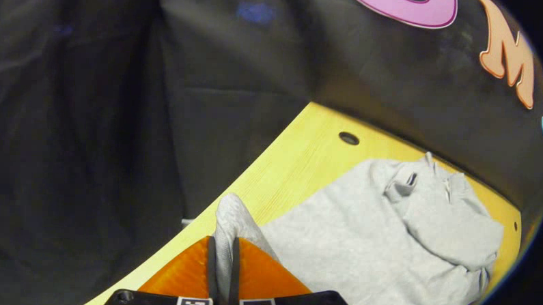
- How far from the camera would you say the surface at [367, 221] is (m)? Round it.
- ~0.27 meters
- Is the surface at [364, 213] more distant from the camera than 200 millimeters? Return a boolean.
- True
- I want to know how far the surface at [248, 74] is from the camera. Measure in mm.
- ~538 millimeters
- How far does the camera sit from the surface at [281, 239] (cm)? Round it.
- ~24 centimeters
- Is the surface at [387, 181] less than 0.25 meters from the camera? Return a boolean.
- False
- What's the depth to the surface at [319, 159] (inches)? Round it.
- ~16 inches
